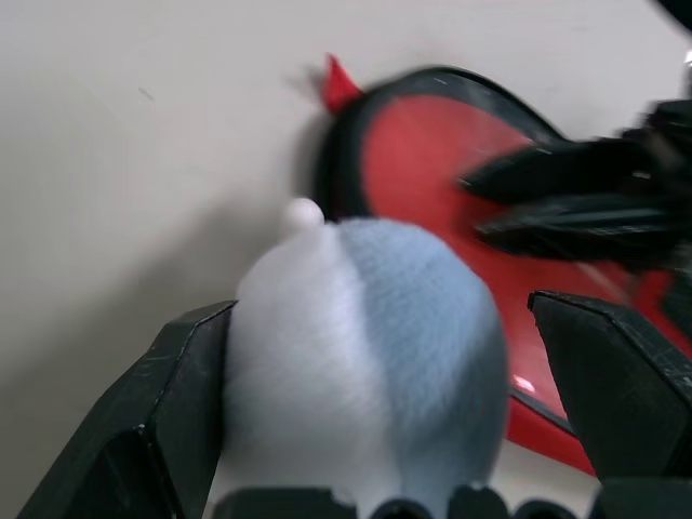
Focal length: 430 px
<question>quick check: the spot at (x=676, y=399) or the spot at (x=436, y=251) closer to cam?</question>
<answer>the spot at (x=676, y=399)</answer>
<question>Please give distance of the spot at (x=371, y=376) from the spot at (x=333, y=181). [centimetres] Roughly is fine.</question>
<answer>10 cm</answer>
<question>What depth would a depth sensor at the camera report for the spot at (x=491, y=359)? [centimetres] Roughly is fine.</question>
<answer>9 cm</answer>
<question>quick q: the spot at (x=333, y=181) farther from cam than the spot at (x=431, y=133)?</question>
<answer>nope</answer>
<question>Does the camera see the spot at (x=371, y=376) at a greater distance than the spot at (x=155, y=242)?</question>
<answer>nope</answer>
